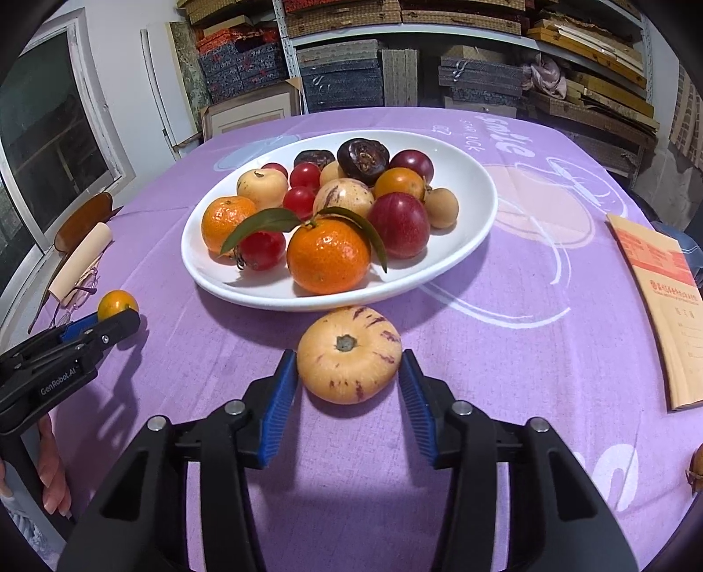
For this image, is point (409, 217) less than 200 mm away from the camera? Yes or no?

Yes

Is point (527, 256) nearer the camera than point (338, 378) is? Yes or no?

No

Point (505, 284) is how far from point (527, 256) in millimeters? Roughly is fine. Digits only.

40

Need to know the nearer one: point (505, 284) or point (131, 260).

point (505, 284)

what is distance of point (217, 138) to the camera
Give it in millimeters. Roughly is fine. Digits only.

615

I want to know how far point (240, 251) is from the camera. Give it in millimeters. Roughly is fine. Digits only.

162

